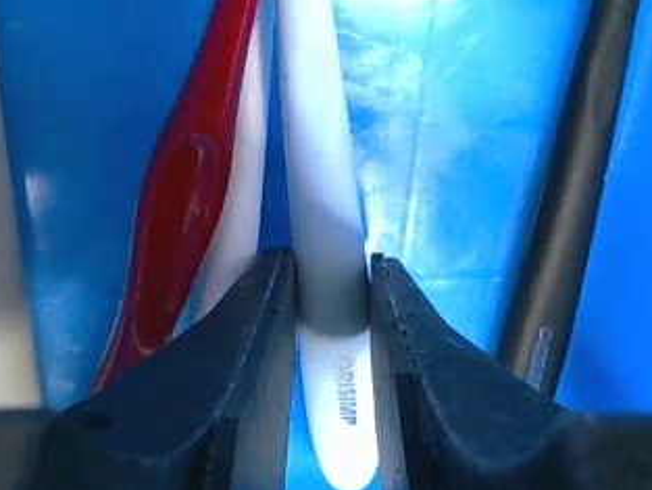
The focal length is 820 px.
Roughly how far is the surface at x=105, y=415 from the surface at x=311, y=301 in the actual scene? about 0.068 m
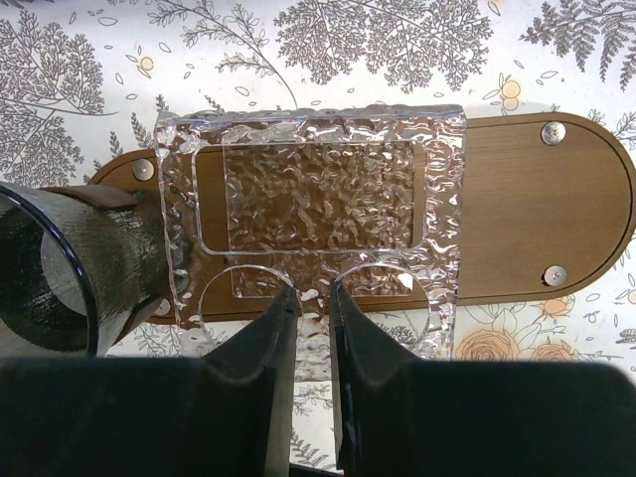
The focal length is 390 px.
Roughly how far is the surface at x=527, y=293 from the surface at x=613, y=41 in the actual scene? about 0.148 m
